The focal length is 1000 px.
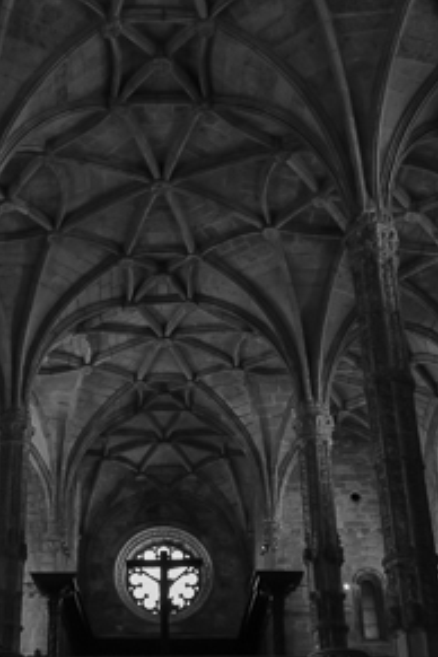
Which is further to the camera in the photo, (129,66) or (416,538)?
(129,66)

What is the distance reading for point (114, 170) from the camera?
26.8 metres

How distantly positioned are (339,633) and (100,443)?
1684 cm

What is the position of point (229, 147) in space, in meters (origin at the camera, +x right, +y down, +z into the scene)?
(0.24, -4.73, 26.62)

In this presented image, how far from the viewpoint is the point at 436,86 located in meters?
23.0

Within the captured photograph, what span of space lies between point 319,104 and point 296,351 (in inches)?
345

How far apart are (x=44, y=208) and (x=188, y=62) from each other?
601cm

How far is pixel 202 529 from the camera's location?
40.0 metres

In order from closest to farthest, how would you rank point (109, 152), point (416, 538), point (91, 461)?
point (416, 538)
point (109, 152)
point (91, 461)

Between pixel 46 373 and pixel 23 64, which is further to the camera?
pixel 46 373

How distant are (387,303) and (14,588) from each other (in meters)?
11.5

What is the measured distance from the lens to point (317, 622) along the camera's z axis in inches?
966

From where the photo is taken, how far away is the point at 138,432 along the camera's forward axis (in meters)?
39.2

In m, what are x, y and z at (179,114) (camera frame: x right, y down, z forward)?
(-1.02, -5.43, 25.69)

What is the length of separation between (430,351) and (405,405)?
11.9 m

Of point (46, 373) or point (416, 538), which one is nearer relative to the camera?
point (416, 538)

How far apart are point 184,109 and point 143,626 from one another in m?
20.4

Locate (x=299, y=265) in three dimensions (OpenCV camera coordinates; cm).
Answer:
(232, -183, 2957)

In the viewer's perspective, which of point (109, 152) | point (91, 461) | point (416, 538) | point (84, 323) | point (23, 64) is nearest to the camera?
point (416, 538)

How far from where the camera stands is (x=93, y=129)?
25.6 m

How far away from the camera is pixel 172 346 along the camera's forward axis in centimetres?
3483

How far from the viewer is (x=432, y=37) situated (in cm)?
2278

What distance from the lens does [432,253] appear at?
28.0 metres
